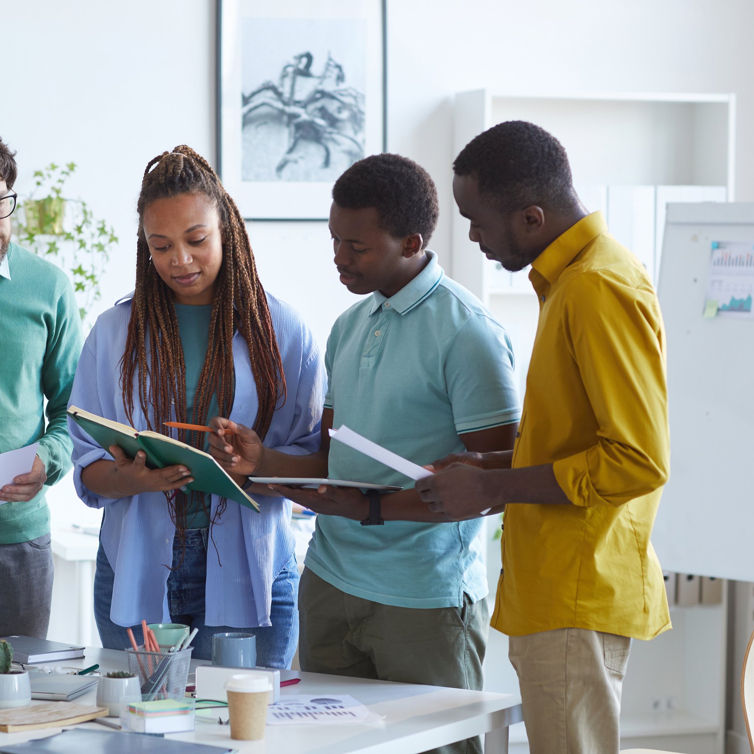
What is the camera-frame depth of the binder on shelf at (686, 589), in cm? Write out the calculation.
Edges: (687, 574), (687, 606)
Physical span parallel to the image plane ≈ 8.8 cm
Apparent span = 606 − 574 = 32 px
Focal length ≈ 2500 px
Distance from the camera = focal length × physical span / apparent span = 2500 × 8.8 / 32 = 687.5 cm
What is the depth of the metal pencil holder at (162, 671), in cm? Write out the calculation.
Edges: (124, 652), (192, 652)
Physical span parallel to the image plane ≈ 10.9 cm
Apparent span = 192 − 124 = 68 px
Distance from the camera = focal length × physical span / apparent span = 2500 × 10.9 / 68 = 400.7 cm
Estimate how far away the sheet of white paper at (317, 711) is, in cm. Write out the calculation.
Edges: (266, 717), (383, 717)
Physical span parallel to the image plane ≈ 18.6 cm
Apparent span = 383 − 266 = 117 px
Distance from the camera = focal length × physical span / apparent span = 2500 × 18.6 / 117 = 397.4 cm
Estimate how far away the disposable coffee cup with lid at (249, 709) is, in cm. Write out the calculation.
Edges: (249, 671), (249, 740)
Physical span parallel to the image plane ≈ 10.7 cm
Apparent span = 740 − 671 = 69 px
Distance from the camera = focal length × physical span / apparent span = 2500 × 10.7 / 69 = 387.7 cm
